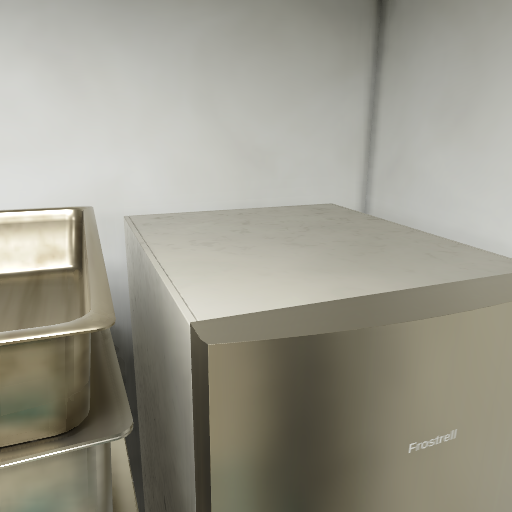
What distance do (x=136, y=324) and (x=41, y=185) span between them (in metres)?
0.42

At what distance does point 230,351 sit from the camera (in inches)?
18.10

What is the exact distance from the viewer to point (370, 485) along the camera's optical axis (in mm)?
566

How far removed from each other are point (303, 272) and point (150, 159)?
2.189 feet

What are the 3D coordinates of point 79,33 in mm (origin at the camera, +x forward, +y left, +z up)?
(1047, 414, 522)

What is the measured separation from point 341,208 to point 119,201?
0.60 metres

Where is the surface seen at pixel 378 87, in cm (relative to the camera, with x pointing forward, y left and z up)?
(136.2, -37.4, 51.5)

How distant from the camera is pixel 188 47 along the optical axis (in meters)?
1.15

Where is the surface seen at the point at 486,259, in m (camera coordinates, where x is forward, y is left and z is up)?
(0.773, -0.400, -0.006)

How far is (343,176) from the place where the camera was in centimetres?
142.2

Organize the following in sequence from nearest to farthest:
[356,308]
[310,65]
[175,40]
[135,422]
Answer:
1. [356,308]
2. [175,40]
3. [310,65]
4. [135,422]

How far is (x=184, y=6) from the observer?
1.12 m

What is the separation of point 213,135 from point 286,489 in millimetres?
942

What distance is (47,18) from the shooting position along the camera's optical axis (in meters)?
1.01

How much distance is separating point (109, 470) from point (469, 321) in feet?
1.44

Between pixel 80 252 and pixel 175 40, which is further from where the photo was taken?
pixel 175 40

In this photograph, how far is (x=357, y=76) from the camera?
1.35 metres

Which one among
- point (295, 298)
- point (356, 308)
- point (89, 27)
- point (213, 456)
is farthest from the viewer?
point (89, 27)

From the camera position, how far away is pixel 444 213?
116.6 cm

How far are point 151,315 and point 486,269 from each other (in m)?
0.57

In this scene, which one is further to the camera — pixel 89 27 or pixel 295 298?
pixel 89 27

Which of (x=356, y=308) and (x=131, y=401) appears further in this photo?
(x=131, y=401)

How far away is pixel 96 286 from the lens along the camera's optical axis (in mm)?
405
